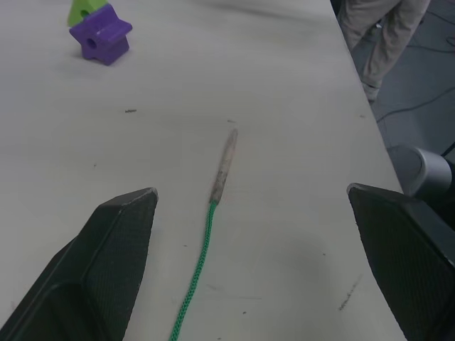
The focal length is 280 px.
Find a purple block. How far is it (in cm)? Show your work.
Position in the image: (101, 37)
Endpoints: (82, 52), (123, 21)
Apparent span = √((123 − 82)² + (52 − 21)²) = 51 px
Actual span ≈ 3.7 cm
Depth = focal length × actual span ÷ apparent span = 280 × 3.7 ÷ 51 = 20.3 cm
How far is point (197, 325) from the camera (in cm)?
9.9
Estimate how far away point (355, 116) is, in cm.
19.8
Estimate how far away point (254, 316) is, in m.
0.103
